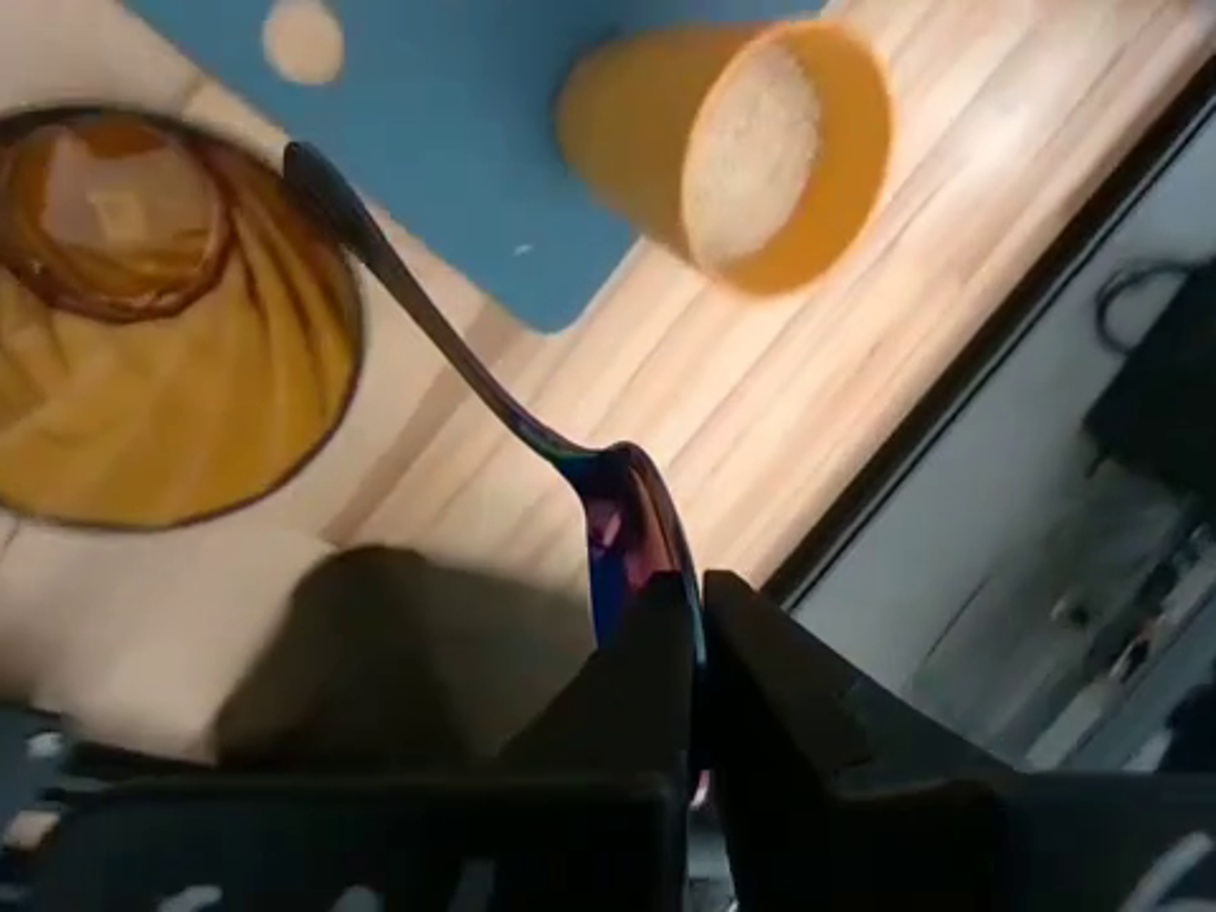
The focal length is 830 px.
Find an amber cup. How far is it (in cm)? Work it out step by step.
Position in the image: (84, 320)
Edge pixels: (102, 107), (102, 525)
Size in pixels = 525 - 107 = 418 px
Actual size ≈ 13.8 cm
Distance from the camera = focal length × actual size / size in pixels = 830 × 13.8 / 418 = 27.4 cm
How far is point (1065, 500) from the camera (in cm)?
251.8
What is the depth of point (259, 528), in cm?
31.8
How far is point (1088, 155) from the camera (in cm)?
47.4
